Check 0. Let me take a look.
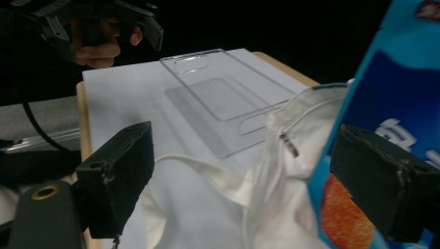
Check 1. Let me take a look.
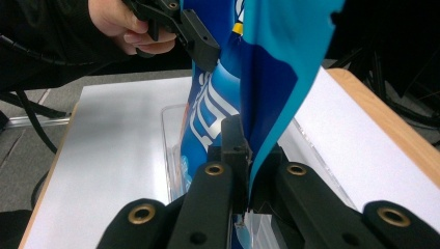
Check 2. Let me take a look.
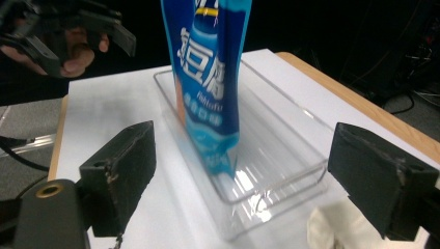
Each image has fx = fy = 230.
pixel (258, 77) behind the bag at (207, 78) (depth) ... 15.1 centimetres
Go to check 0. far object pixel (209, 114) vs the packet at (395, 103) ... Pixel (209, 114)
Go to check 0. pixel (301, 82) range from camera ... 59.5 centimetres
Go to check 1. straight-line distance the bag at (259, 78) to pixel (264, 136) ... 1.9 centimetres
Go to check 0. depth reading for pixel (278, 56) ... 167.8 centimetres
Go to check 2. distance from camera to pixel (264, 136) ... 36.5 centimetres
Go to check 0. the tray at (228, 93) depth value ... 53.6 centimetres
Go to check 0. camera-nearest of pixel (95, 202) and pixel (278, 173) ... Pixel (95, 202)
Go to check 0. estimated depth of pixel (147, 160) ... 8.9 centimetres
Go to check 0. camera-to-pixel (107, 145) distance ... 7.6 centimetres
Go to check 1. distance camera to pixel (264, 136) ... 7.4 centimetres
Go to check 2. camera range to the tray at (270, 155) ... 33.3 centimetres
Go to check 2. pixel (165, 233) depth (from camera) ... 24.7 centimetres
